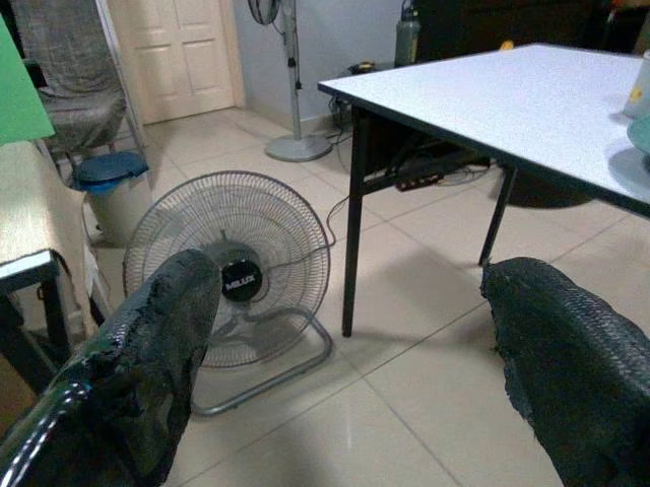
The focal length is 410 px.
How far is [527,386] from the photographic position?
8.2 cm

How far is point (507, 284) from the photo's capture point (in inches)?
3.48

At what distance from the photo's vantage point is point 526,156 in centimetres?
46.1

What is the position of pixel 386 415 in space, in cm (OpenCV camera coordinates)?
(13.7, 39.5, 93.8)

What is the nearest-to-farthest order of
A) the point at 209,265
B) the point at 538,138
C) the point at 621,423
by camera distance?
1. the point at 621,423
2. the point at 209,265
3. the point at 538,138

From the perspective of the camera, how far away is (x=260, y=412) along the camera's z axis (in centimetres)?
95.1

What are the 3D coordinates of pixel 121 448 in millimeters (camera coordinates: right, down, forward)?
(-30, 31, 62)

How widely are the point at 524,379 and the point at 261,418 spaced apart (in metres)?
0.953

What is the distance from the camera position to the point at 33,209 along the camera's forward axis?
42.1 centimetres

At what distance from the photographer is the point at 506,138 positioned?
0.510 meters

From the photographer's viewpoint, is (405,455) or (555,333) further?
(405,455)

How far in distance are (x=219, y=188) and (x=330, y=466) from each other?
2.017ft

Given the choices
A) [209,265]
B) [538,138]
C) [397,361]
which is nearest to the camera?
[209,265]

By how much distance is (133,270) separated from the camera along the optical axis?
32.10 inches

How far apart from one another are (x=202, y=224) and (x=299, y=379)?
0.452 metres

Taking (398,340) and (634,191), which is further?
(398,340)

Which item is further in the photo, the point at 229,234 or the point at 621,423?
the point at 229,234

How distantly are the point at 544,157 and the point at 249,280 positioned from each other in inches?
22.56

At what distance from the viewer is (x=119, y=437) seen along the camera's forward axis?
0.200ft

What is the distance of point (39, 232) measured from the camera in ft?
1.262

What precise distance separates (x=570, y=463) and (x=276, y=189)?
2.693ft

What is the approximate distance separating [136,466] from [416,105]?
2.121ft

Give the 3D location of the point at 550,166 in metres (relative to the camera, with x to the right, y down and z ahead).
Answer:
(0.239, -0.079, 0.437)
